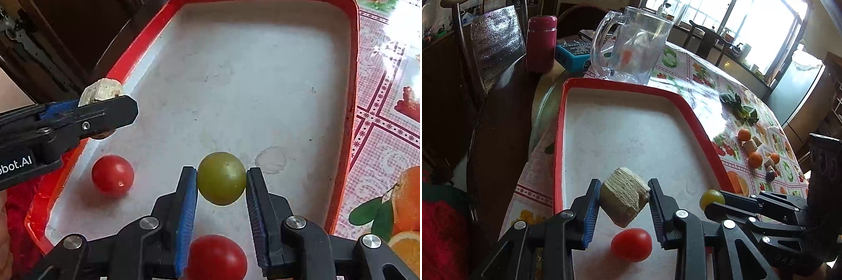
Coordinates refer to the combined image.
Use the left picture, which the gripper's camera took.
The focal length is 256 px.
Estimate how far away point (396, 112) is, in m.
0.15
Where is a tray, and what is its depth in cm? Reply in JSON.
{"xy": [254, 55], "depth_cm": 22.5}
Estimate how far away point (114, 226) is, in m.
0.16
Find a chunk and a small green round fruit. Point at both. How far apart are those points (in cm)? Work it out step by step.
Chunk: at (99, 87), depth ≈ 15.6 cm
Small green round fruit: at (221, 178), depth ≈ 11.3 cm
Offset across the image ≈ 9.3 cm
Depth offset = 15.6 - 11.3 = 4.3 cm
Straight-line distance = √(offset across the image² + depth offset²) = √(9.3² + 4.3²) = 10.2 cm
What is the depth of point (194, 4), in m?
0.29
